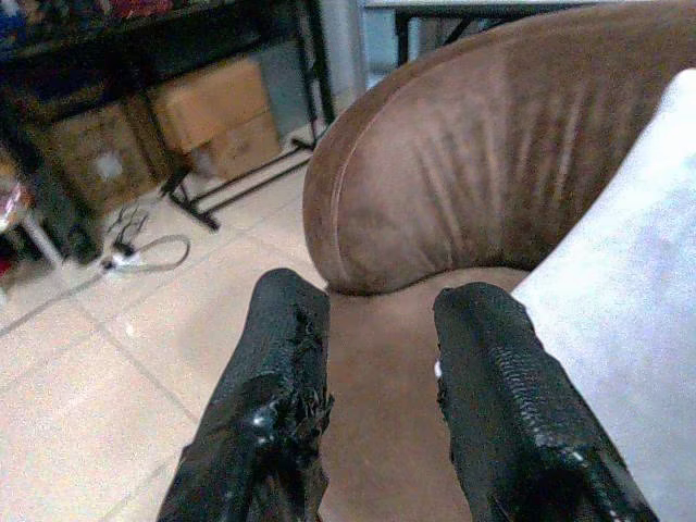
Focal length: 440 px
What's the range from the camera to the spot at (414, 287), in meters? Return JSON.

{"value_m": 0.719}

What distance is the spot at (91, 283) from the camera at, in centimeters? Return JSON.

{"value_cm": 147.6}

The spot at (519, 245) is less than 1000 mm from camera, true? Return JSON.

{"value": true}

